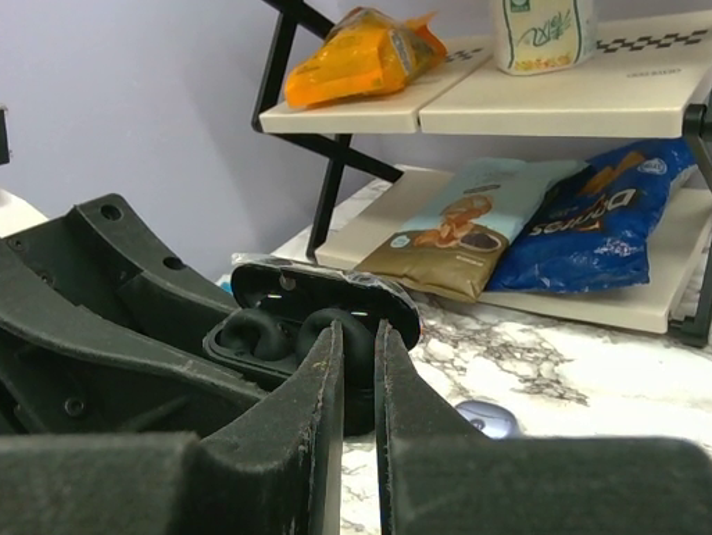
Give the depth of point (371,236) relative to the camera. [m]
0.762 m

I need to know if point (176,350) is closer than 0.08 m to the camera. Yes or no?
no

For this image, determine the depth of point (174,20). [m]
0.729 m

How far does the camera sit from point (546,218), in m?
0.629 m

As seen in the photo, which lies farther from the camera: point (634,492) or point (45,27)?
point (45,27)

